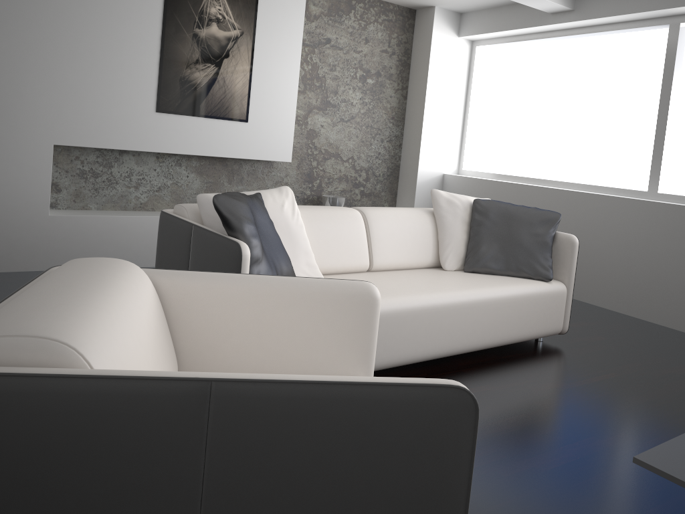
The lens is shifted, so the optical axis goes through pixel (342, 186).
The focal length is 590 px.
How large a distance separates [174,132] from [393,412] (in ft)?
12.5

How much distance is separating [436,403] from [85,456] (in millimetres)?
569

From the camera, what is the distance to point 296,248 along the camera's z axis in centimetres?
288

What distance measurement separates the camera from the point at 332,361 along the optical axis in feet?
5.58

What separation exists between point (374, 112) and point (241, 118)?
158cm

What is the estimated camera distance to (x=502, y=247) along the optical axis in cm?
353

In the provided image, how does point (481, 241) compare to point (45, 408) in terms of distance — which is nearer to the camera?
point (45, 408)

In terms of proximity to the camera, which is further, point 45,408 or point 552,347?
point 552,347

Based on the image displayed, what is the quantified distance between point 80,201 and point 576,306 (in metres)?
3.85

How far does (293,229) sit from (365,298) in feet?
4.09

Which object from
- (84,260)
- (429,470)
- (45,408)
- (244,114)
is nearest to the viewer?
(45,408)

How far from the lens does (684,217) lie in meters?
4.10

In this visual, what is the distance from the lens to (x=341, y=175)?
5.70 metres

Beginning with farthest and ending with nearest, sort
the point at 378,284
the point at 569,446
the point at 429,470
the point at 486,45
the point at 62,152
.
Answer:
the point at 486,45, the point at 62,152, the point at 378,284, the point at 569,446, the point at 429,470

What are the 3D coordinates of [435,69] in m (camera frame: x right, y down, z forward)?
(0.93, -1.16, 5.86)

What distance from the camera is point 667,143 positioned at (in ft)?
14.6

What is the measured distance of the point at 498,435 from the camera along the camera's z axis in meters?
2.27

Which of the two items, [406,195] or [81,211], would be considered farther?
[406,195]

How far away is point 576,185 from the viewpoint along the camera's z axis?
5040 mm

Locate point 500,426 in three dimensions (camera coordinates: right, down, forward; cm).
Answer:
(63, 96, 235)

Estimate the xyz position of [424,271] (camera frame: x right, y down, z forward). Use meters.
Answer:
(0.48, 0.50, 3.45)

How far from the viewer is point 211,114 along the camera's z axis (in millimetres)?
4603

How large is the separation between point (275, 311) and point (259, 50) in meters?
3.47
